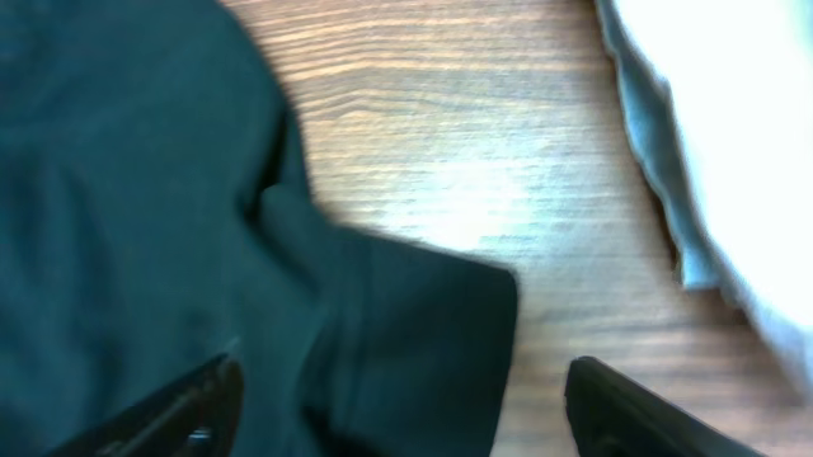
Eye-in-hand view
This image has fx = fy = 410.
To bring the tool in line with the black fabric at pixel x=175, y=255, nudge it left.
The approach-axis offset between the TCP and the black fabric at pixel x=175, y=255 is 0.09m.
